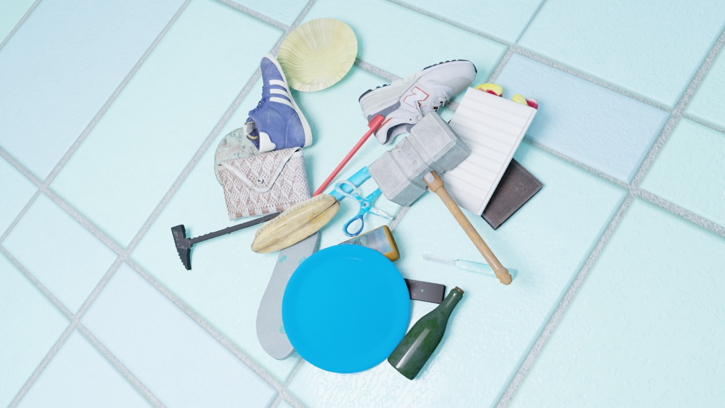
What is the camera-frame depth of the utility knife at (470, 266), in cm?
91.9
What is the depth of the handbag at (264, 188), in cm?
104.2
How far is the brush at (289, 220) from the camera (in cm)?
99.1
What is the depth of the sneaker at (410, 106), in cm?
101.3
